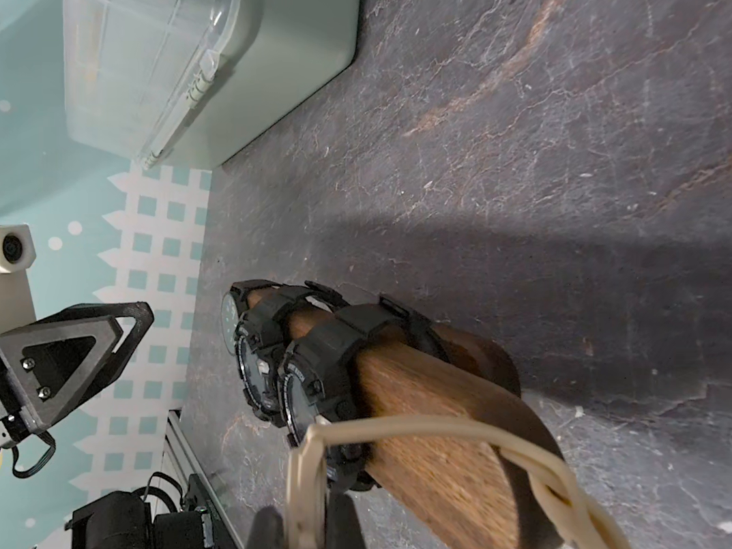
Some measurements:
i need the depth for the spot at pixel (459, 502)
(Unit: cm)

14.2 centimeters

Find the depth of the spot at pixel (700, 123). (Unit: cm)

18.4 centimeters

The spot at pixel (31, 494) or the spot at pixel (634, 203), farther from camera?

the spot at pixel (31, 494)

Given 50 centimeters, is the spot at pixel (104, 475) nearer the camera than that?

no

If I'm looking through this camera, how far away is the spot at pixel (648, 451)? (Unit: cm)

18.3 centimeters

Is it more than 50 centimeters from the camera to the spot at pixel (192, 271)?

yes

